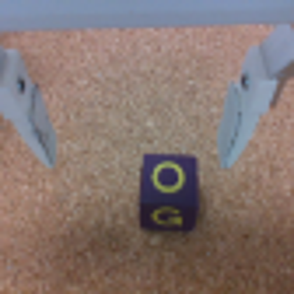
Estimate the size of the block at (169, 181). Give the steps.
Real span ≈ 4.5 cm
Endpoints: (169, 155), (169, 229)
Apparent span = 229 - 155 = 74 px
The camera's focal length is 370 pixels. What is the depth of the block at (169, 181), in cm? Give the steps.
Distance = focal length · real span / apparent span = 370 · 4.5 / 74 = 22.5 cm
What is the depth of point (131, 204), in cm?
25.0
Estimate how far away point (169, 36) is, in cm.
36.5
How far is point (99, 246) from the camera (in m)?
0.232
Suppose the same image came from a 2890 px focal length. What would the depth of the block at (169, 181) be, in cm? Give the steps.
Distance = focal length · real span / apparent span = 2890 · 4.5 / 74 = 175.7 cm
